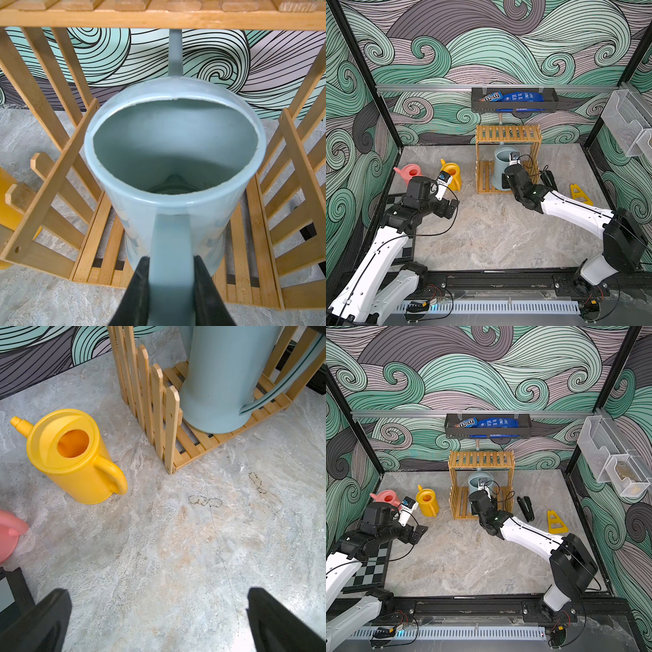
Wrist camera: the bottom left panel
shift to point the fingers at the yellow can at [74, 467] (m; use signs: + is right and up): [-0.102, 0.011]
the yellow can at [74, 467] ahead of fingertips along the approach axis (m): 0.153
